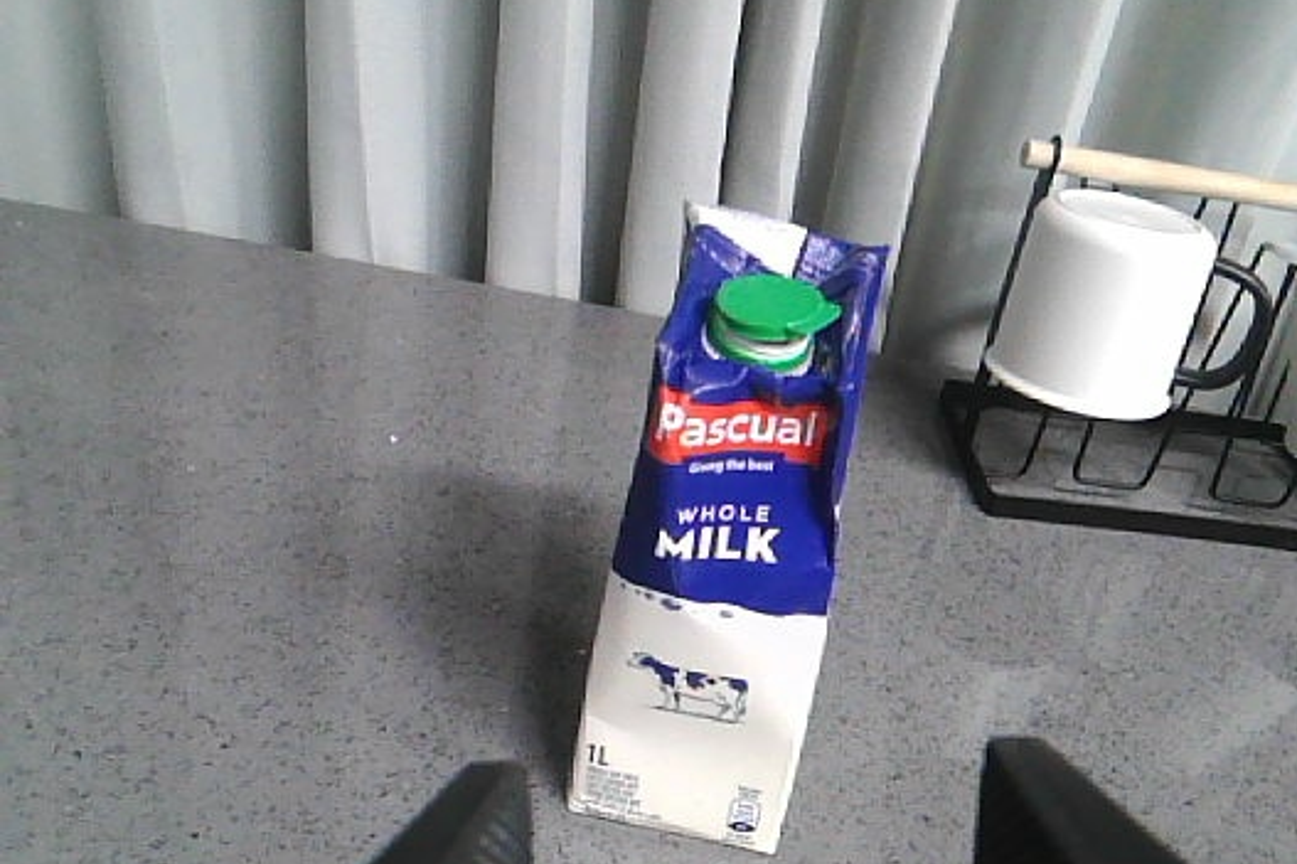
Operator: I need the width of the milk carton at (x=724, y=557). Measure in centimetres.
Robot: It's about 6.3 centimetres across.
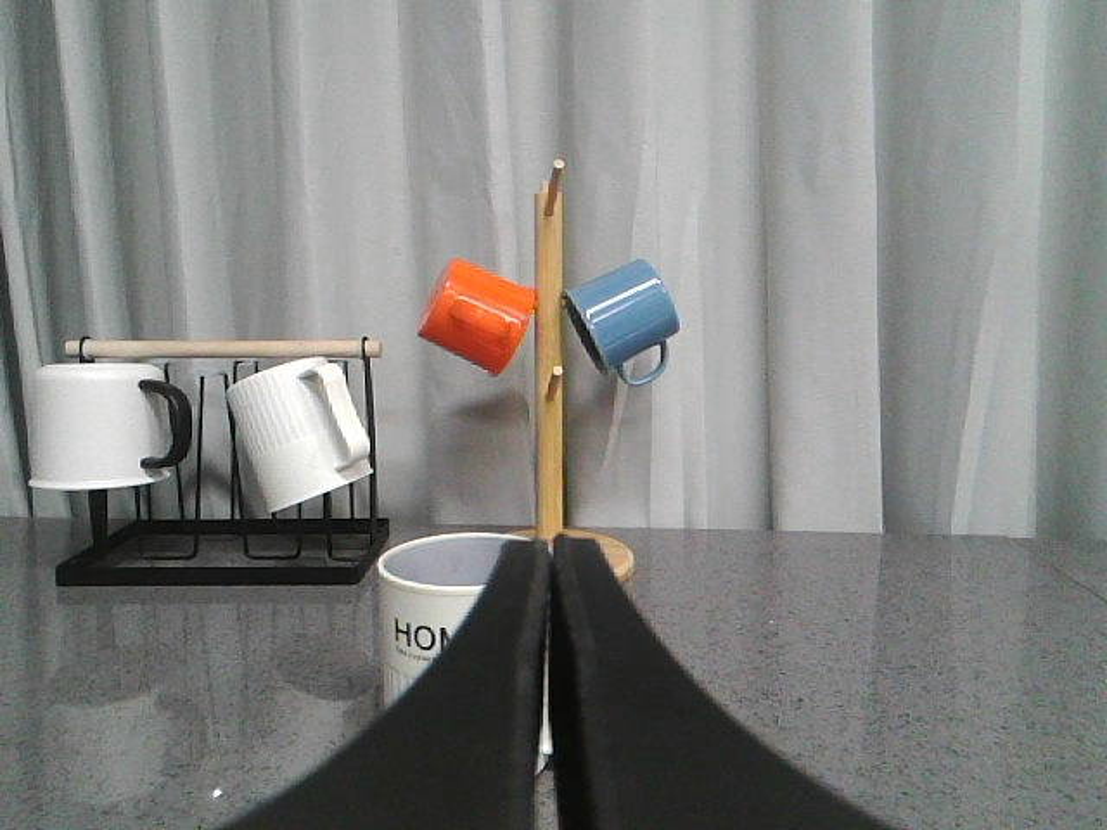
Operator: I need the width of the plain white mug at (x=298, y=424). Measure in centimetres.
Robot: It's about 8.7 centimetres across.
